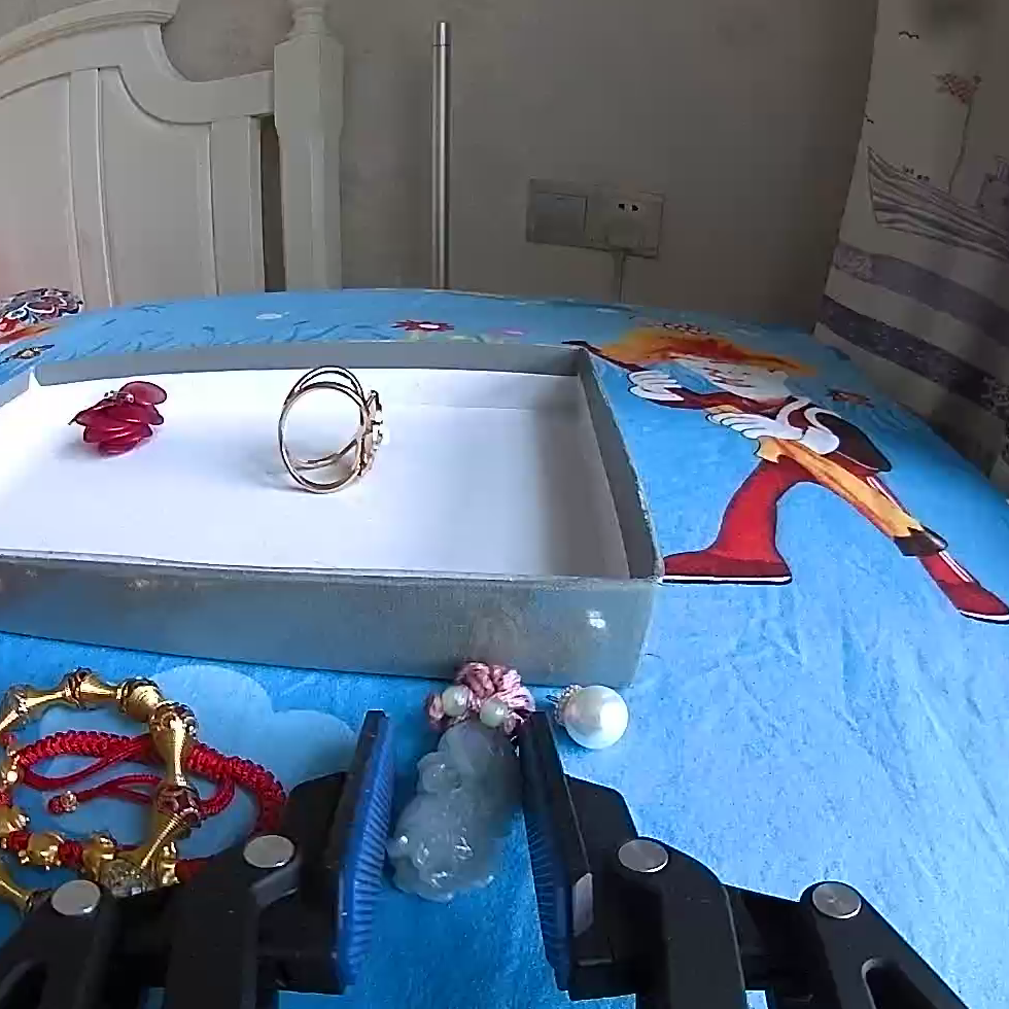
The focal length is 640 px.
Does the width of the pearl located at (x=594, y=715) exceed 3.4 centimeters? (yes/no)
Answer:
no
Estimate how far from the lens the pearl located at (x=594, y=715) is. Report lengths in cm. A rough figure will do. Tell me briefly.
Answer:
I'd say 13 centimeters.
